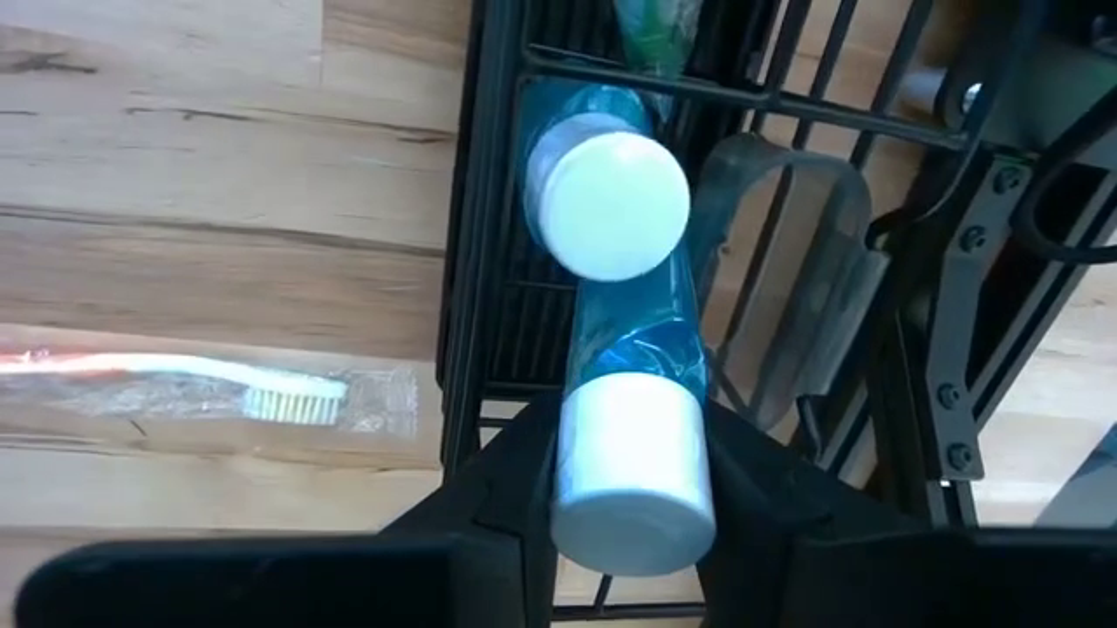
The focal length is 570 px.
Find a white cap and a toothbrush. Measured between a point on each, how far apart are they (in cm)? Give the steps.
White cap: at (634, 529), depth ≈ 7.5 cm
Toothbrush: at (288, 398), depth ≈ 19.9 cm
Gap across the image ≈ 10.8 cm
Depth gap = 19.9 − 7.5 = 12.4 cm
Distance = √(gap across the image² + depth gap²) = √(10.8² + 12.4²) = 16.4 cm
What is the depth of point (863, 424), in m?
0.229
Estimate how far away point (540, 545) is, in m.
0.071
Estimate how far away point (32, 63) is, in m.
0.141
